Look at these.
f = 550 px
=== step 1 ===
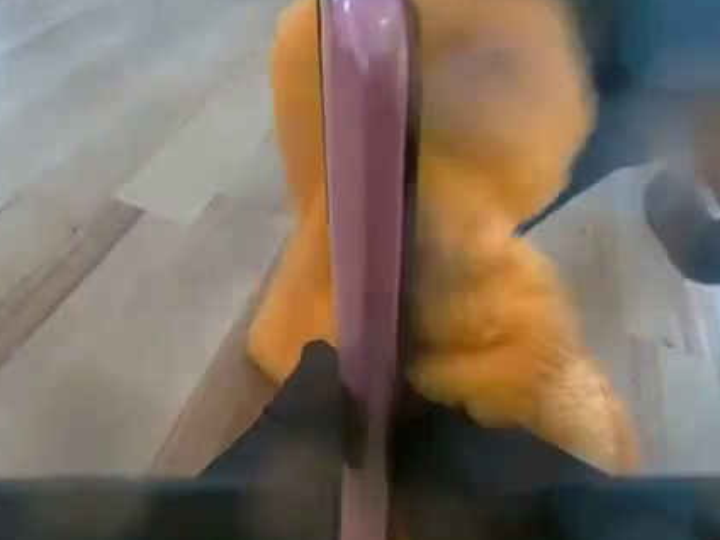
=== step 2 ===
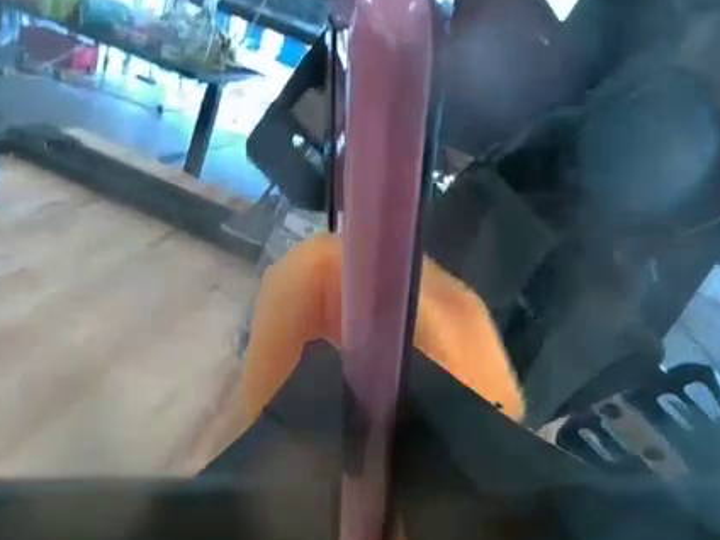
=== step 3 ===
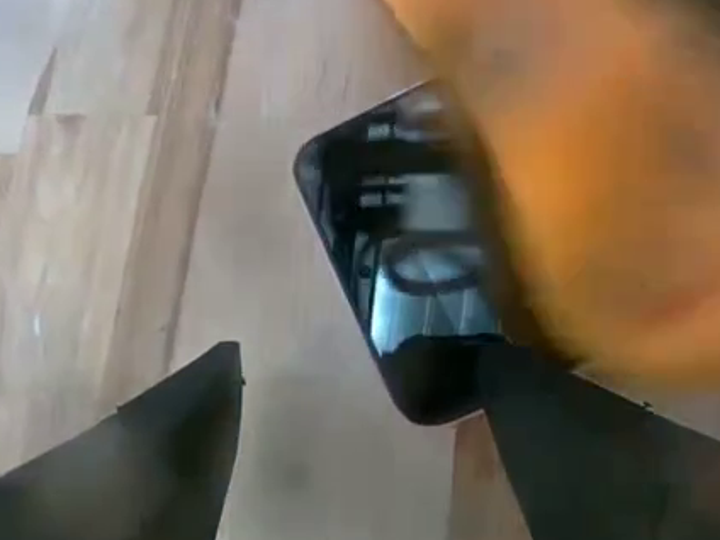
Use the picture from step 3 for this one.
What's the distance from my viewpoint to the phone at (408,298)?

0.129 meters.

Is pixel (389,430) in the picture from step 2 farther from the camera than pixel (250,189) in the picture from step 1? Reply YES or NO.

NO.

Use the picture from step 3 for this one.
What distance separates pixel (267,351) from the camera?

0.140 meters.

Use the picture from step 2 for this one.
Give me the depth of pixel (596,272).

0.174 meters.

